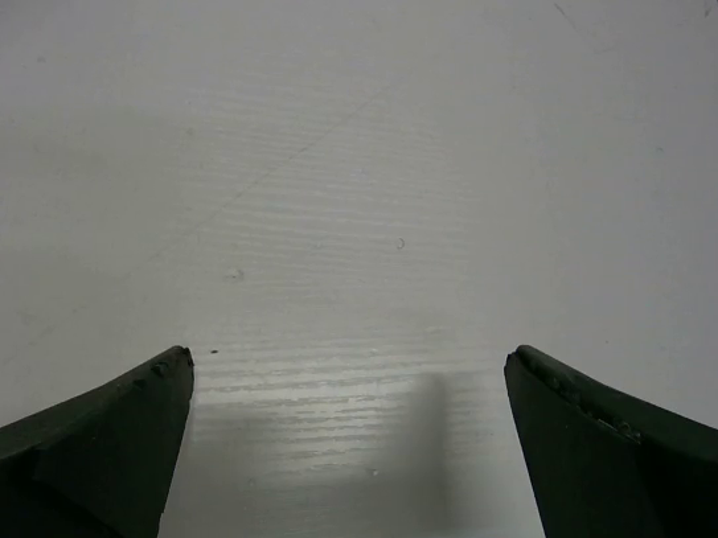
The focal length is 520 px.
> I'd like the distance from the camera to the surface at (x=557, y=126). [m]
0.224
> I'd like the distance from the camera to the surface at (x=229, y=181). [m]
0.181
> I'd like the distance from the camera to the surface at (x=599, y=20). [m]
0.253
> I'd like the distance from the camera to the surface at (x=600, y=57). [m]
0.245
